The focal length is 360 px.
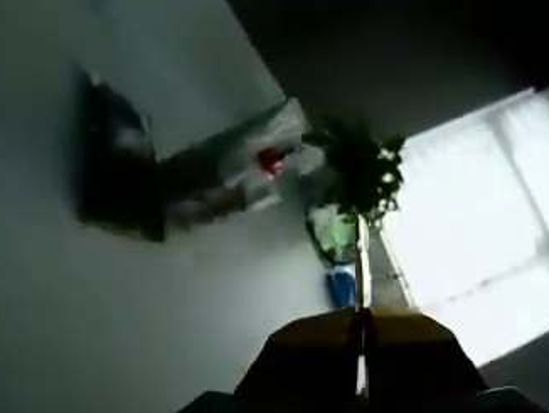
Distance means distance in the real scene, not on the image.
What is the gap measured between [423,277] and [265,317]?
83.59 inches

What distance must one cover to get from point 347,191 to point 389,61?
211.1 cm

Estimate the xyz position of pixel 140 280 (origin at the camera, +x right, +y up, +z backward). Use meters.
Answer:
(-0.126, -0.071, -0.311)

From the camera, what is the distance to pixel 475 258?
2232 mm

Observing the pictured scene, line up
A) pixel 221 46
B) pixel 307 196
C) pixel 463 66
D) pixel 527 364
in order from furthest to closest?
pixel 463 66
pixel 527 364
pixel 307 196
pixel 221 46

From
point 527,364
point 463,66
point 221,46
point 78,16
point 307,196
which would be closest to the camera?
point 78,16

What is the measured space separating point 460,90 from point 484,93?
0.203m

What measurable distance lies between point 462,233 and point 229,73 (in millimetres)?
2135

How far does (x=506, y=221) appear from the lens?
2.204 meters

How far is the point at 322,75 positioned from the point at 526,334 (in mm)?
2650

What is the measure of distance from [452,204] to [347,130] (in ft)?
5.383

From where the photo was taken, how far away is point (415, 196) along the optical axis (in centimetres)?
248.7

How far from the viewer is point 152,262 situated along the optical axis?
0.339 meters

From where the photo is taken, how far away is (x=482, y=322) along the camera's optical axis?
83.34 inches

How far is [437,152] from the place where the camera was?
249.2 cm

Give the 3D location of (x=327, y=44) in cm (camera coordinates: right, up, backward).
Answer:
(43.3, 142.4, -291.0)

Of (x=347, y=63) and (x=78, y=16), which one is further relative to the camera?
(x=347, y=63)

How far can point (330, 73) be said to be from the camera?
285.7 cm

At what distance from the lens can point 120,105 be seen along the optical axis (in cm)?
36.2

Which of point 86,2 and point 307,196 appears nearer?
point 86,2

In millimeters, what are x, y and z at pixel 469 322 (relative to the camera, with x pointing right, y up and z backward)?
(1292, -875, -2152)

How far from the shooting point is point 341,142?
113.1cm

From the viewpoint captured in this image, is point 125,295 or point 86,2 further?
point 86,2
